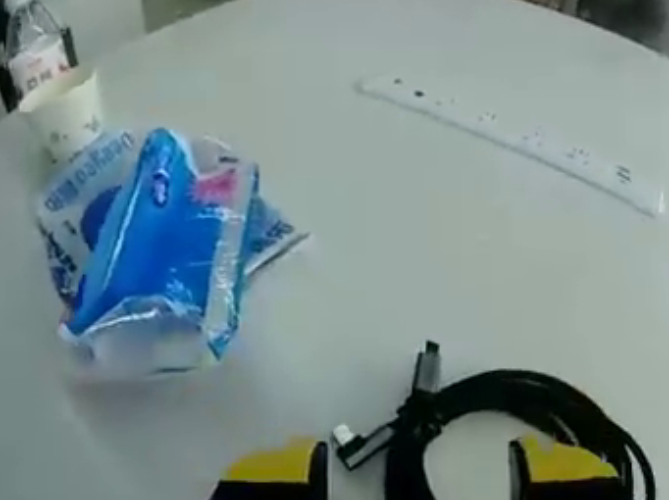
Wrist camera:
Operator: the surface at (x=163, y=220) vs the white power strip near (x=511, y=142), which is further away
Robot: white power strip near (x=511, y=142)
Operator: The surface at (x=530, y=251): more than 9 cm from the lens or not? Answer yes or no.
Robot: yes
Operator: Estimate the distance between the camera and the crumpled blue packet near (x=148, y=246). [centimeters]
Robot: 18
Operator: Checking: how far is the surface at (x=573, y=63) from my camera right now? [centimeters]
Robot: 44
